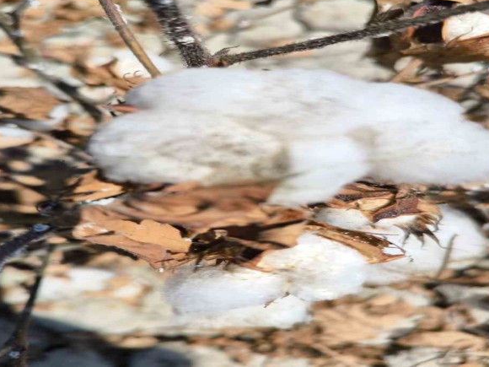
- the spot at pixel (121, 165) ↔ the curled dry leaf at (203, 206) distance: 2.2 cm
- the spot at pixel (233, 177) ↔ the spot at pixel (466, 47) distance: 9.2 cm
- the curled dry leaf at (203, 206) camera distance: 23.5 cm
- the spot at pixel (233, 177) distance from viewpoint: 23.6 cm
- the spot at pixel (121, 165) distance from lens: 23.9 cm
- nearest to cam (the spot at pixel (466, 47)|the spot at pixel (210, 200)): the spot at pixel (210, 200)
